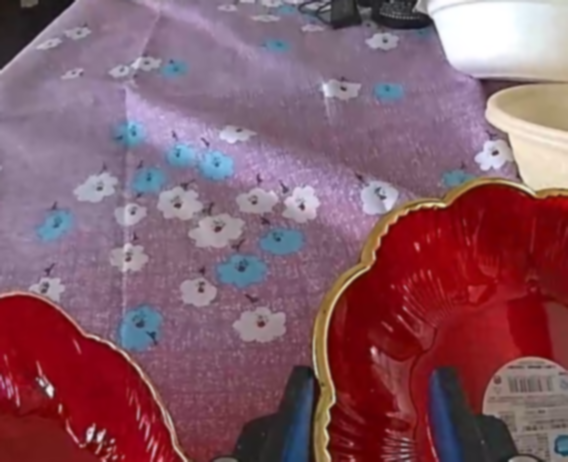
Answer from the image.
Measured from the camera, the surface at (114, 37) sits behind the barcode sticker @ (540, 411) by 11 in.
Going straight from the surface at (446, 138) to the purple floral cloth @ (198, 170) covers 6 in.
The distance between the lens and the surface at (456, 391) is 4 in.
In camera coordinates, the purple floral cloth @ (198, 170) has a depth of 10 in.
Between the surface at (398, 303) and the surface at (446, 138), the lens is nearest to the surface at (398, 303).
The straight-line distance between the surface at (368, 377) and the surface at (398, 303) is 1 in.
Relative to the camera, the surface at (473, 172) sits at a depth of 10 in.
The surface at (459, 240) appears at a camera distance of 6 in.
